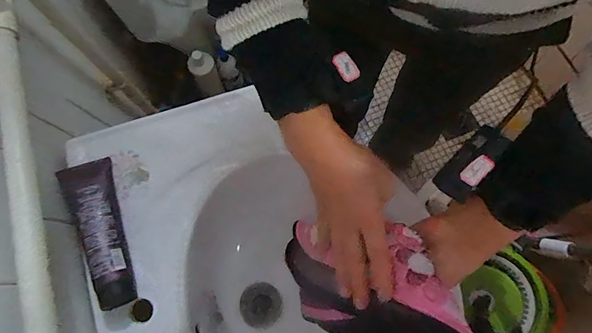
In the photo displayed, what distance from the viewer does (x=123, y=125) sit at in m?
0.532

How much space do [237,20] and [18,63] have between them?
273 millimetres

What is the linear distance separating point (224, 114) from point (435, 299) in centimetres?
37.1

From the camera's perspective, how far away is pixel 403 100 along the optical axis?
20.59 inches

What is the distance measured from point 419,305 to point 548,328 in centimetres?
72.2

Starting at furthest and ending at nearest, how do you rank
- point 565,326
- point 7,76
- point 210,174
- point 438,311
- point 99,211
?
point 565,326, point 210,174, point 99,211, point 7,76, point 438,311

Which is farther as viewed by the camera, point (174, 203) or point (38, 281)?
point (174, 203)

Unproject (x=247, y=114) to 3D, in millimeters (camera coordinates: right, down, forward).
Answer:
(-71, -75, 550)

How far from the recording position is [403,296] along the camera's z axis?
344 mm

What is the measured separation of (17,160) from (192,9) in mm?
718

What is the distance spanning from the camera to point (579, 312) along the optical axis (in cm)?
81.6

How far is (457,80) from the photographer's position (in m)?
0.484

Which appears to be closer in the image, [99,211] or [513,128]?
[513,128]

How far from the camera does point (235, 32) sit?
0.321 metres

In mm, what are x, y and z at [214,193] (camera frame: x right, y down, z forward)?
(-113, 37, 526)

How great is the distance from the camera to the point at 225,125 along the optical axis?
1.802 feet

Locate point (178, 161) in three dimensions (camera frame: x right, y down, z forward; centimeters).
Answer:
(-16.5, -0.7, 53.3)

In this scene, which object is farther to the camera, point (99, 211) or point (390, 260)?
point (99, 211)

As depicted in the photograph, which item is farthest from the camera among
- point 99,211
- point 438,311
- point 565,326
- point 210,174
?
point 565,326

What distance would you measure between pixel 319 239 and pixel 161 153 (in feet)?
0.864

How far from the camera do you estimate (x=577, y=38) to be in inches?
12.22

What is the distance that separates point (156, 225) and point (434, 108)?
0.401m

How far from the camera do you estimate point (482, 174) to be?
337 mm
